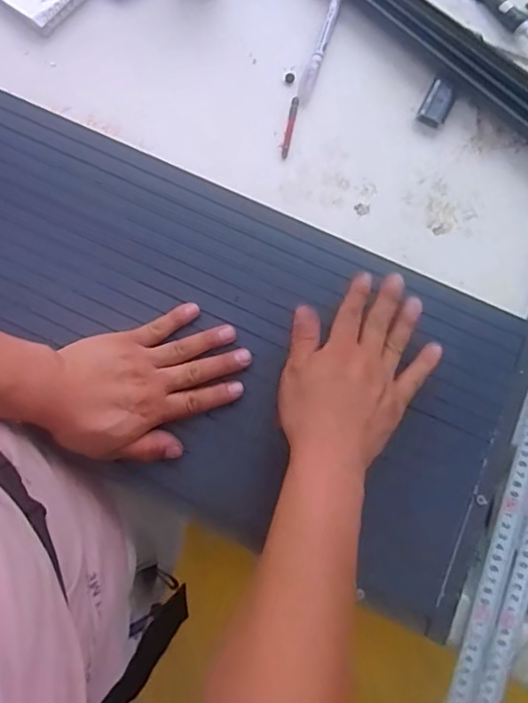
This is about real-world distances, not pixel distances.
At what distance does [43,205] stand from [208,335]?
8.31 inches

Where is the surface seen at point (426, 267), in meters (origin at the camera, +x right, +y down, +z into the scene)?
(0.158, -0.084, 0.541)

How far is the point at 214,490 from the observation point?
0.49 metres

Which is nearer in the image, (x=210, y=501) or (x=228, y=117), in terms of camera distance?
(x=210, y=501)

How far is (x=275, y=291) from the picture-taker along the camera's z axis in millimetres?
521

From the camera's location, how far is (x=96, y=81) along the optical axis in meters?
0.54

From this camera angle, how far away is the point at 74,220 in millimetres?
518

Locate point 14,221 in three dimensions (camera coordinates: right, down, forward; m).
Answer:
(-0.244, -0.128, 0.515)

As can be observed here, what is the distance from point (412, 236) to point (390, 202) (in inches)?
1.60

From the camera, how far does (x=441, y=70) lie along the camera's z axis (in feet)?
1.82

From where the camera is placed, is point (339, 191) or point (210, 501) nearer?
point (210, 501)

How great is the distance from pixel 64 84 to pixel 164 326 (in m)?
0.29

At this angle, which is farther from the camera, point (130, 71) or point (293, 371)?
point (130, 71)

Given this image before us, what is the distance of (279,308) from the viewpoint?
1.696ft

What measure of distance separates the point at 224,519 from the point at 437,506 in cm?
18.6

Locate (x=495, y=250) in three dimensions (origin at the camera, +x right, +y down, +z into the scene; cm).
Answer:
(22.6, -10.1, 54.3)

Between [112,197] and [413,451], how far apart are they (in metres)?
0.37

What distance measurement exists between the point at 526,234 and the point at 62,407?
1.506 feet

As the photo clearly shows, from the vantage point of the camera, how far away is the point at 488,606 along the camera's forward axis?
1.821 feet

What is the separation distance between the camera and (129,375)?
47.2 cm

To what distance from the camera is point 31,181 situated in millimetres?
517
